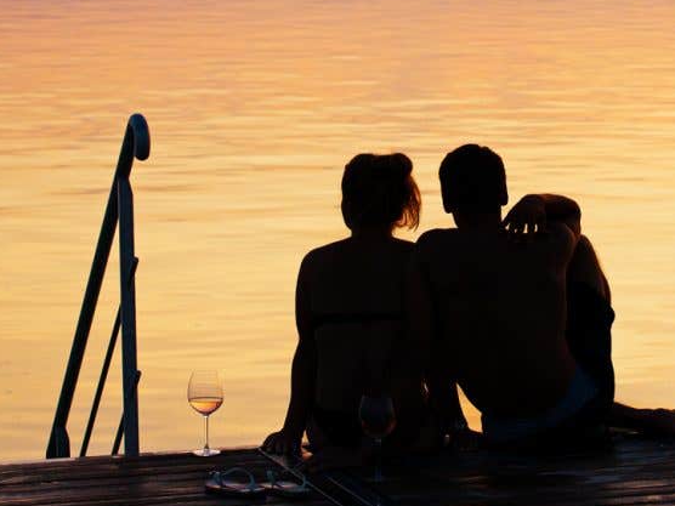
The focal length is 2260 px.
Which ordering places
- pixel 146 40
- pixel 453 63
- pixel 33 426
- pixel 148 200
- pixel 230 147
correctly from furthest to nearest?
pixel 146 40
pixel 453 63
pixel 230 147
pixel 148 200
pixel 33 426

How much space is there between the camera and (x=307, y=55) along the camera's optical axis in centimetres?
3818

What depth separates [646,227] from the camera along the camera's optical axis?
56.3 feet

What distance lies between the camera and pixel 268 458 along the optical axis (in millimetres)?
7625

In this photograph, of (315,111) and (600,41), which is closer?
(315,111)

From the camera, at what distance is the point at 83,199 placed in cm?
1878

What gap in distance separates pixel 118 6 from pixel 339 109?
3250cm

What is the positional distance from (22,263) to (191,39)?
28177 mm

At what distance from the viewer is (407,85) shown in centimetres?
3141

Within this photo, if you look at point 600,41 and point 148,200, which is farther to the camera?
point 600,41

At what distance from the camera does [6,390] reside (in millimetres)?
12414

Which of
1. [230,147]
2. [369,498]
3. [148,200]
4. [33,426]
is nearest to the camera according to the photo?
[369,498]

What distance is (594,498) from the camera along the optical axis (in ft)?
23.0

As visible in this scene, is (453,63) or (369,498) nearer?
(369,498)

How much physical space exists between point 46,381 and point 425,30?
34291mm

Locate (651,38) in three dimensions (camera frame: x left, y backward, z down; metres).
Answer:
(-6.06, -43.46, -4.15)

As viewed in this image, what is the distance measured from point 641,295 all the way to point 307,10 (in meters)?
43.1

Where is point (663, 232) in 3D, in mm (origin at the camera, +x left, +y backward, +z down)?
(-2449, -16955, -154)

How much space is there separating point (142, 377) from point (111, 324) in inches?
63.0

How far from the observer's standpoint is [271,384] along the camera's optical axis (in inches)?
479

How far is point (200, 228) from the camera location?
56.3 feet

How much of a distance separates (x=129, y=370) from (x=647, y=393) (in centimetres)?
435

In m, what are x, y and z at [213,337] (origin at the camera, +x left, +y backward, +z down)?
(0.73, -13.25, 0.50)
